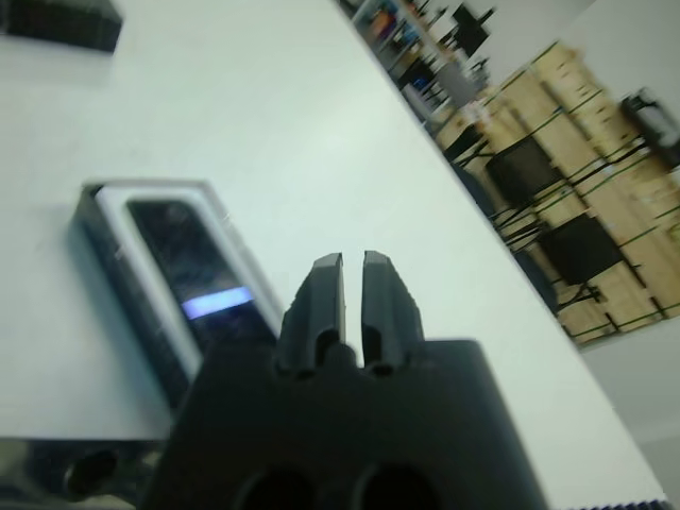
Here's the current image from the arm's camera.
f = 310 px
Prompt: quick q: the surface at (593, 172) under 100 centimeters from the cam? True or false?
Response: False.

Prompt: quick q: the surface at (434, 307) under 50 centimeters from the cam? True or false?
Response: True.

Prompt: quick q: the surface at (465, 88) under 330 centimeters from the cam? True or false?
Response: True.

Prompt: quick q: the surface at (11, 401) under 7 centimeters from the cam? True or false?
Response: False.

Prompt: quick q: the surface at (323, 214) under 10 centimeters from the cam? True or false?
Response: False.

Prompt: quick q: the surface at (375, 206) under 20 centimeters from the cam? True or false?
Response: False.

